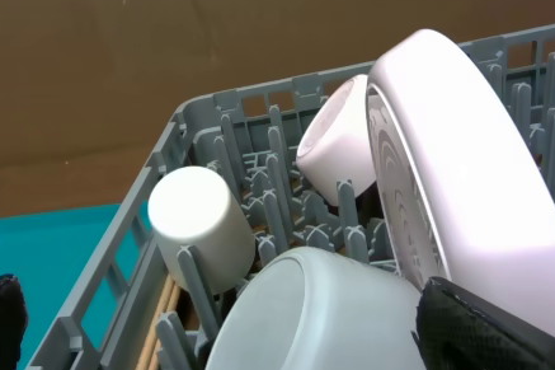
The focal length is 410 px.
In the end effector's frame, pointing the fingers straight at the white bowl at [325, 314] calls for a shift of 4.0 centimetres to the right and 5.2 centimetres down.
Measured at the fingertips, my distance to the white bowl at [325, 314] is 7.9 centimetres.
